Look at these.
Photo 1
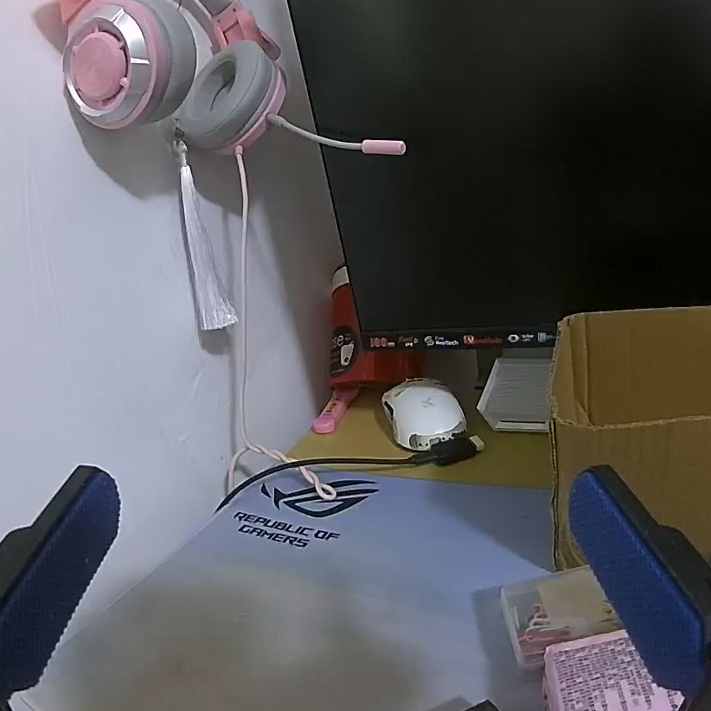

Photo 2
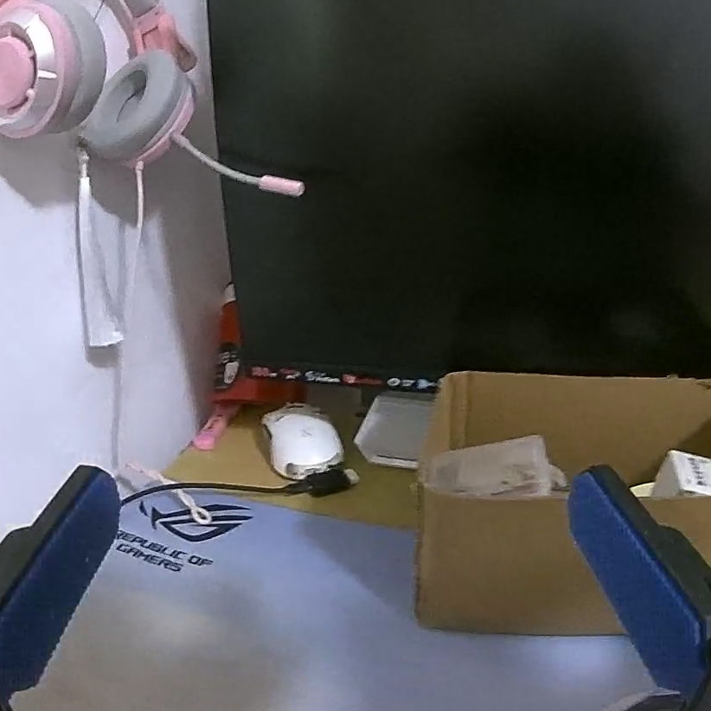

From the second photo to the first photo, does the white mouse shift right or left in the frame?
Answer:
right
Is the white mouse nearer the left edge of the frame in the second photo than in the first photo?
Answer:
yes
